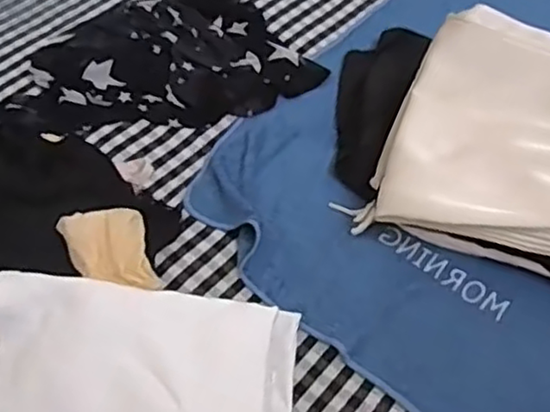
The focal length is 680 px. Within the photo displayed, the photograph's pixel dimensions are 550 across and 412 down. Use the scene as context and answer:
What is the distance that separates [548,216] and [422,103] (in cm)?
19.4

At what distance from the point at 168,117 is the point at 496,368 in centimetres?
49.2

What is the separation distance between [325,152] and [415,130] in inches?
4.74

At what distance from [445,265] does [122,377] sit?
36.5 centimetres

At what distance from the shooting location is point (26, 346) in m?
0.634

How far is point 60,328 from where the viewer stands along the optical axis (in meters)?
0.632

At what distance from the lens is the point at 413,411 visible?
2.119 feet

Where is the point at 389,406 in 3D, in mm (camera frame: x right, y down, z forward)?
(110, 191, 653)

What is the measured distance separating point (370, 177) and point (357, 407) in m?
0.270

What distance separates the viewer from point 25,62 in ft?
3.033

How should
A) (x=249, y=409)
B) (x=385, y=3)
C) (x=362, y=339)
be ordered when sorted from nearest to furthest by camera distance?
(x=249, y=409)
(x=362, y=339)
(x=385, y=3)

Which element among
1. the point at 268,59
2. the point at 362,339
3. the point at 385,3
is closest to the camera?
the point at 362,339

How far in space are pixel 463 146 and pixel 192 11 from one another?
17.14 inches

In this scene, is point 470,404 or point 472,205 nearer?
point 470,404

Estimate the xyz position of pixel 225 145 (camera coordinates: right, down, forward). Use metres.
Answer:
(-0.062, -0.077, 0.852)

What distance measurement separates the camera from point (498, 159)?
726mm

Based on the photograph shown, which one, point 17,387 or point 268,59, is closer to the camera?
point 17,387

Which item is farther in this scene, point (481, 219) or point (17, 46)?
point (17, 46)

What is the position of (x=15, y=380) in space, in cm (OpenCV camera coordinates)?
(-23.3, 15.7, 61.6)

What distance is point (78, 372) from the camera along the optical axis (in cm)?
60.9

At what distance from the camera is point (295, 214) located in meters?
0.783

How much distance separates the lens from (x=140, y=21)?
940 mm

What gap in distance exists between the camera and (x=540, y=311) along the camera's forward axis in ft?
2.316
